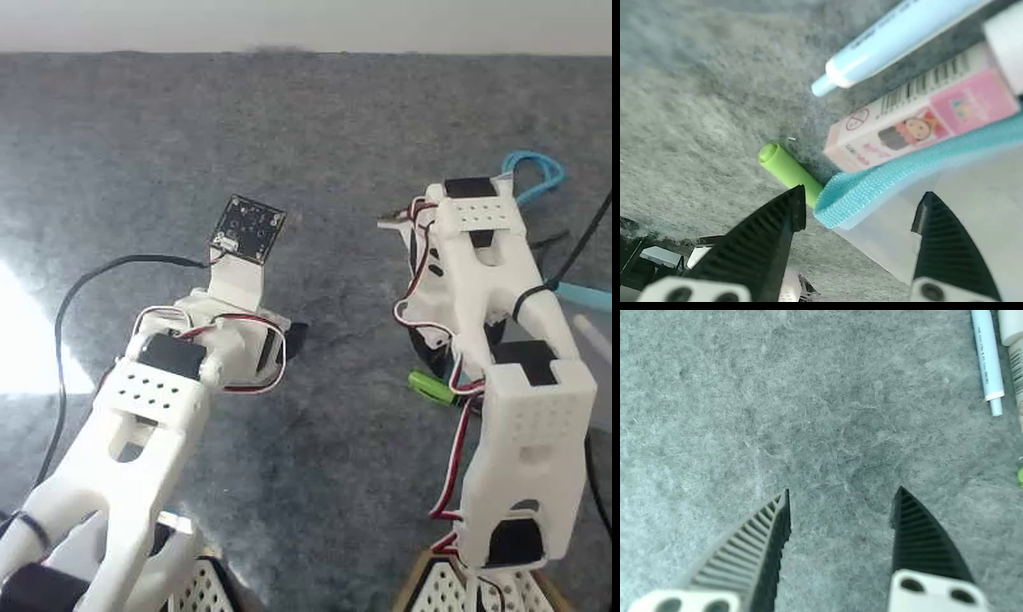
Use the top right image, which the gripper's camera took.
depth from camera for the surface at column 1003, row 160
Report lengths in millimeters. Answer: 102 mm.
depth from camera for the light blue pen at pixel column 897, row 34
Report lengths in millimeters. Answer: 74 mm.
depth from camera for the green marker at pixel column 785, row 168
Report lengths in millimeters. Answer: 120 mm.
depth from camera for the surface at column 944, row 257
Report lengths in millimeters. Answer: 88 mm.
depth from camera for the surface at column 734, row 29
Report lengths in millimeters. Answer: 86 mm.
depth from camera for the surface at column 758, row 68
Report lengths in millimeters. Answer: 94 mm.
